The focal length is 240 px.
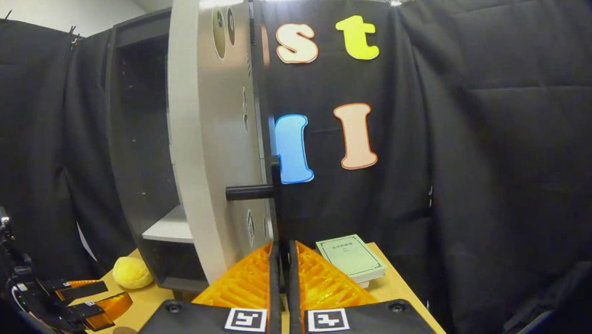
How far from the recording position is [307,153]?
944 mm

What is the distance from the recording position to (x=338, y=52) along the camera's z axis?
3.014 feet

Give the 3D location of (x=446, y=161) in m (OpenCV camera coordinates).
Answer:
(0.604, -0.013, 0.795)

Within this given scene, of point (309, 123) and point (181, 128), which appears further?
point (309, 123)

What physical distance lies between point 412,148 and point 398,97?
0.263 meters

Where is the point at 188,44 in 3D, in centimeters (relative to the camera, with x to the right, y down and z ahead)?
(-5.2, -6.6, 8.9)

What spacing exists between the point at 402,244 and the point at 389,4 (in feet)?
4.645

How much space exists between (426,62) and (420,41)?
0.135m

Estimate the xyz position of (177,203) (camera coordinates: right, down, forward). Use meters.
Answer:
(-0.465, 0.172, 0.829)

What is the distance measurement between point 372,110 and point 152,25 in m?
0.908

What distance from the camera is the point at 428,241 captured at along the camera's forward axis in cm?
89.5

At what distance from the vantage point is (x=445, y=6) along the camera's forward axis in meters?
0.618

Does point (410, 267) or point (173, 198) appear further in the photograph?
point (410, 267)

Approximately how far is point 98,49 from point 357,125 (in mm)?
1437

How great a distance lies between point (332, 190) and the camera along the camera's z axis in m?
0.983

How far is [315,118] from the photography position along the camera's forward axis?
3.067 feet

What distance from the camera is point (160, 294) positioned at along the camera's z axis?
66.5cm

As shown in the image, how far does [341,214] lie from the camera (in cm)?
100.7

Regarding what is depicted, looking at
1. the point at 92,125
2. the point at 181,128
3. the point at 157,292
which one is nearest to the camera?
the point at 181,128

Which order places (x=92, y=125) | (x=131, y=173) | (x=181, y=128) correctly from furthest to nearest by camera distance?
(x=92, y=125) → (x=131, y=173) → (x=181, y=128)

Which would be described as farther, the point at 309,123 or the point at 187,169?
the point at 309,123

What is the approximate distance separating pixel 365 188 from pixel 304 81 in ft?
1.930

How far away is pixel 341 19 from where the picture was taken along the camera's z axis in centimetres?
90.5
